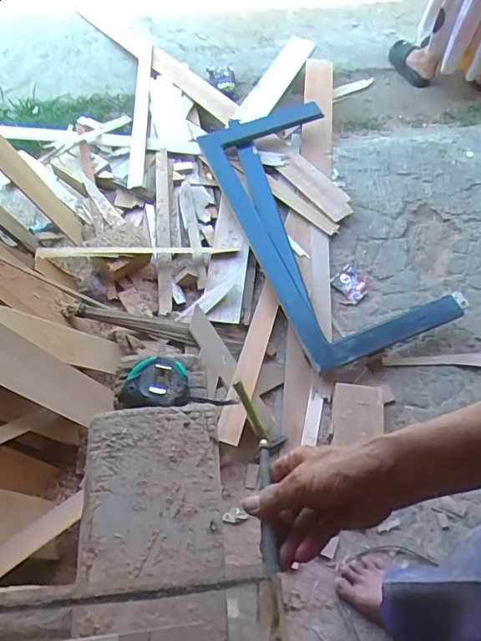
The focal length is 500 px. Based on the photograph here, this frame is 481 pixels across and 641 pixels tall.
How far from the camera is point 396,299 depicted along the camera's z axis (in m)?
1.423

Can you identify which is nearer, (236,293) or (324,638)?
(324,638)

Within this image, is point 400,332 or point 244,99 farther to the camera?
point 244,99

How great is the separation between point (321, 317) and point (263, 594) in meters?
1.030

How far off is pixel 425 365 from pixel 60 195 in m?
1.163

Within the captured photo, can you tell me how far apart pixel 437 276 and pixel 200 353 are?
28.86 inches

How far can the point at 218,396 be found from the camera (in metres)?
1.198

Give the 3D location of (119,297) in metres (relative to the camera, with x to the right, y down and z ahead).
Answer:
(-0.331, -0.063, 1.384)

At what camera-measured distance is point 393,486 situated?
1.382ft

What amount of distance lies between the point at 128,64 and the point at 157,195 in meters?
0.734

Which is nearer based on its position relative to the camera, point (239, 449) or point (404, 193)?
point (239, 449)

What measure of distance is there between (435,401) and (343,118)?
1.053 metres

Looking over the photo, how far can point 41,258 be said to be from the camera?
1.290 meters

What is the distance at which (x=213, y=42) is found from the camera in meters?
2.039

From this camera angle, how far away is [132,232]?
1.436 metres

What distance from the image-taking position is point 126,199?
1522 millimetres

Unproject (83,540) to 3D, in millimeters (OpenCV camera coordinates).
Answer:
(-151, 213, 487)

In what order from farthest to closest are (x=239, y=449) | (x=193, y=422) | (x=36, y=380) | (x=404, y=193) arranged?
(x=404, y=193)
(x=239, y=449)
(x=36, y=380)
(x=193, y=422)

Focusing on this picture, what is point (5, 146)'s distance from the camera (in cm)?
109.4

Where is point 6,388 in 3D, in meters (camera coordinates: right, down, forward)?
(-0.421, 0.122, 0.906)

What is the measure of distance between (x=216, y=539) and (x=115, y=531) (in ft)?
0.321

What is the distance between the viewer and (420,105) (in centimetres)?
191.0

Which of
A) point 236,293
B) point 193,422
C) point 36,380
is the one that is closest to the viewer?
point 193,422
